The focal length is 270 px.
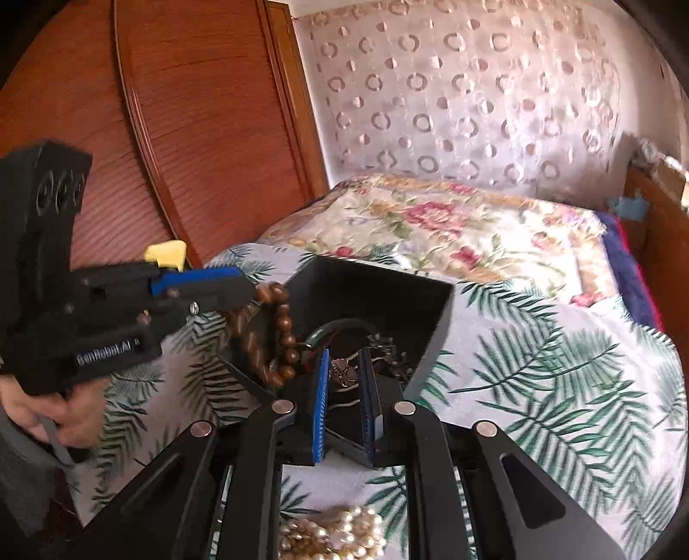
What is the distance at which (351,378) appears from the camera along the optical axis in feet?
0.598

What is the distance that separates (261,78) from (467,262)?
1.114 metres

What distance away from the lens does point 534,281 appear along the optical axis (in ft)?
1.932

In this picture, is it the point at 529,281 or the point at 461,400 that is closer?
the point at 461,400

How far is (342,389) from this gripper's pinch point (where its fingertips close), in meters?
0.056

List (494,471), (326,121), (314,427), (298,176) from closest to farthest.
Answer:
(494,471) → (314,427) → (298,176) → (326,121)

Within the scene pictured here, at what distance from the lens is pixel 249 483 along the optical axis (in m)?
0.046

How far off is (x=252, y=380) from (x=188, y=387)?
116 mm

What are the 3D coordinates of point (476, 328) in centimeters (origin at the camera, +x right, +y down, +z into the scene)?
(11.5, 3.3, 20.9)

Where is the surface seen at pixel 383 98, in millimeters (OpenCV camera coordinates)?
(291, -1410, 1558)

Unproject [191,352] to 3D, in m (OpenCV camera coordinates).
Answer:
(-0.168, 0.068, 0.253)

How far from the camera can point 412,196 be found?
3.735 ft

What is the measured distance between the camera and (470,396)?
16.5cm

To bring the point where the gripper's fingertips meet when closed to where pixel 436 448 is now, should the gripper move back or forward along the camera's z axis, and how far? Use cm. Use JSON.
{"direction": "back", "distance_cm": 7.1}

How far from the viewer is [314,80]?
165.5 cm

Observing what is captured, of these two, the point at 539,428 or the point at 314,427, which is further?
the point at 539,428

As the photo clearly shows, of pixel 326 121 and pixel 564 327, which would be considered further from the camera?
pixel 326 121

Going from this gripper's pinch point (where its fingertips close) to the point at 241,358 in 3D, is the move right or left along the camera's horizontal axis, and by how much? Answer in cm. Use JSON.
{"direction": "left", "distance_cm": 7.2}

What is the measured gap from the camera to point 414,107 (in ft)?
4.918

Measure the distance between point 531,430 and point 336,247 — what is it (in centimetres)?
79.0

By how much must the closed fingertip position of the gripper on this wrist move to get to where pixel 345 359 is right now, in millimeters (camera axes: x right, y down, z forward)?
(1, 15, 65)

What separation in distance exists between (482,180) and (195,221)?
5.947ft

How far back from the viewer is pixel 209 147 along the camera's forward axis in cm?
77.3

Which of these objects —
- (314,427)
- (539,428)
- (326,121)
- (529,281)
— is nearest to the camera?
(314,427)

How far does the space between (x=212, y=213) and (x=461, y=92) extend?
5.510 feet

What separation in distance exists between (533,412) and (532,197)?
1954 mm

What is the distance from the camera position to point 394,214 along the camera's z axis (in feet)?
3.309
